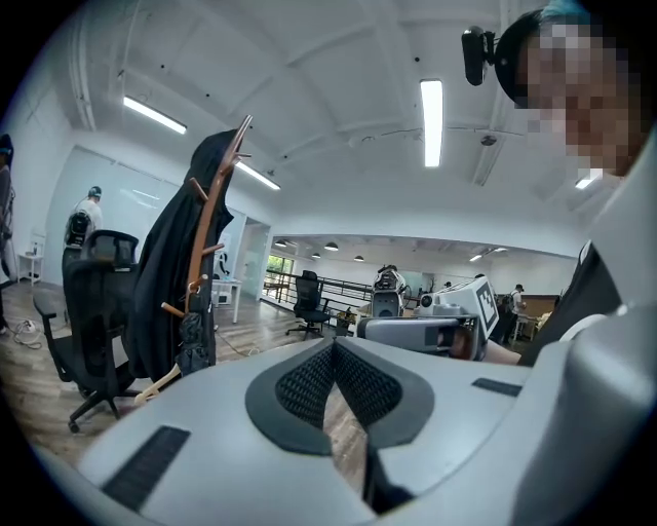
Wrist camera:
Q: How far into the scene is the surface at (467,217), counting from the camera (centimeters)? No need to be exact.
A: About 258 centimeters.
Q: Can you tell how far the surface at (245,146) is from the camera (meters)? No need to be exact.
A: About 2.76 meters.
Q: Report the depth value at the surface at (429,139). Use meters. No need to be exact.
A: About 1.33 meters.
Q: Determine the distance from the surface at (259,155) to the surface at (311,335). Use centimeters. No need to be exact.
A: About 412 centimeters.
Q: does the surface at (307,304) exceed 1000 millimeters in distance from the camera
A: Yes.
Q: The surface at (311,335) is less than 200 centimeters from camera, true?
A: No.
